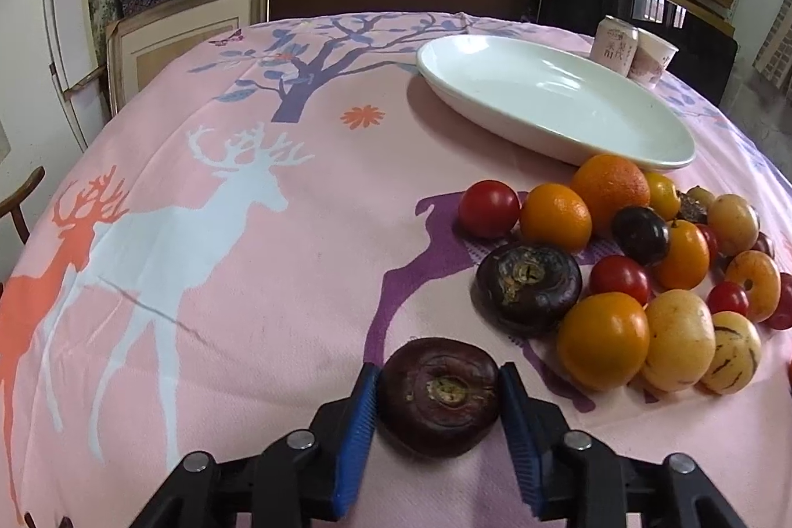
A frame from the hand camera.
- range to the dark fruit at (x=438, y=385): 10.7 centimeters
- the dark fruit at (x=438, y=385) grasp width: 3.7 centimeters
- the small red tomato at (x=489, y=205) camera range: 16.0 centimeters
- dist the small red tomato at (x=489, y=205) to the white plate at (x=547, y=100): 19.9 centimeters
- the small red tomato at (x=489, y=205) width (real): 2.9 centimeters
